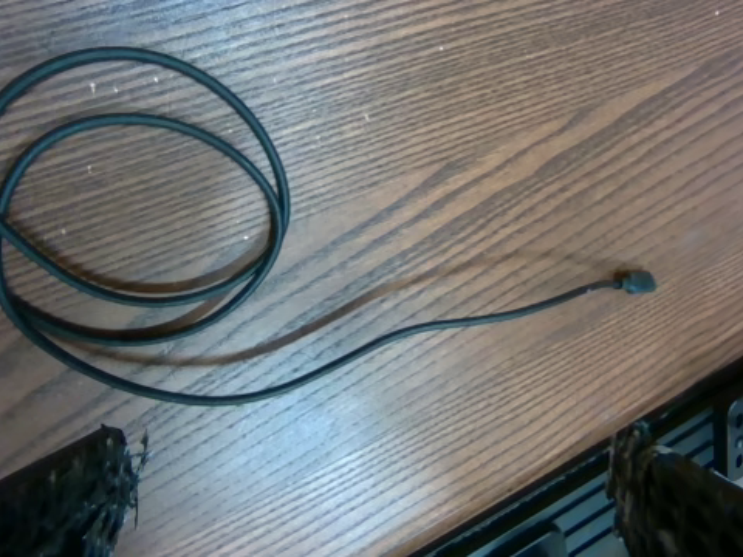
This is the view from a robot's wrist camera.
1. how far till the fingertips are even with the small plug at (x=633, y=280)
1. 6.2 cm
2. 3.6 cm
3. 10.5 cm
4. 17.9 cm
4. 17.9 cm
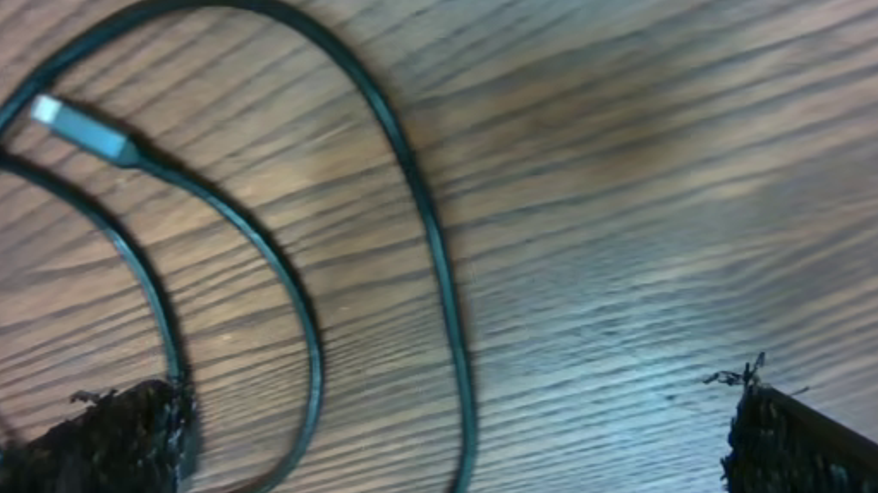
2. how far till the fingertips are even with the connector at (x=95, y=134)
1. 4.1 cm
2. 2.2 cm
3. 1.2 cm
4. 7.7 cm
4. 7.7 cm
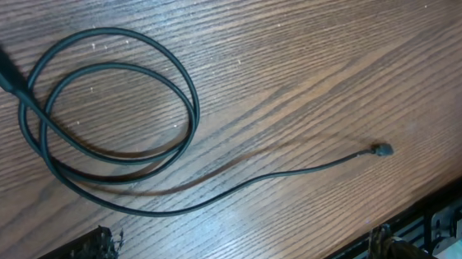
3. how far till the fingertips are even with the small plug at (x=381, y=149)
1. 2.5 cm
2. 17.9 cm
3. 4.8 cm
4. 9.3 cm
2. 17.9 cm
